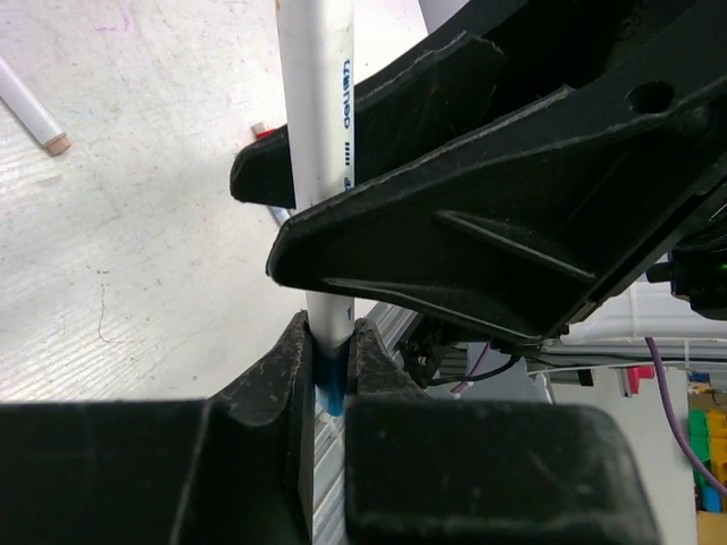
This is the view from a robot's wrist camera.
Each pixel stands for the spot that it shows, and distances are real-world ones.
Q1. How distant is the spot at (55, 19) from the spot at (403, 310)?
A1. 37.9 cm

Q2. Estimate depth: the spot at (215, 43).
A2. 32.2 cm

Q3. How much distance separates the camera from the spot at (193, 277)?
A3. 29.3 cm

